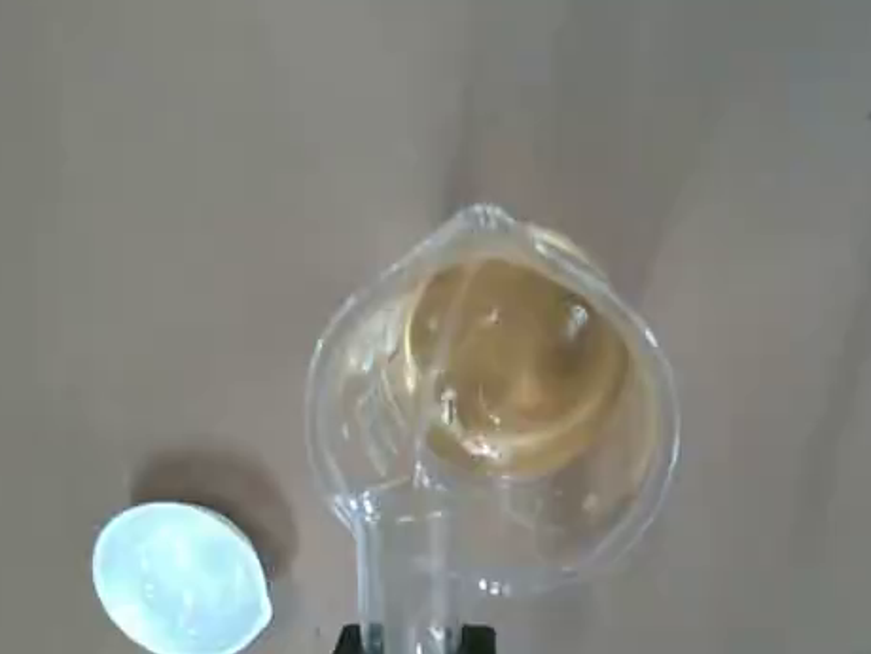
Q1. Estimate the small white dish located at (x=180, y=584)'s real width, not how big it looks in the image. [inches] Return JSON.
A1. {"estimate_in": 2.6}

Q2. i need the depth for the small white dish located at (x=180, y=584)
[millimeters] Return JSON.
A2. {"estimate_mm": 272}

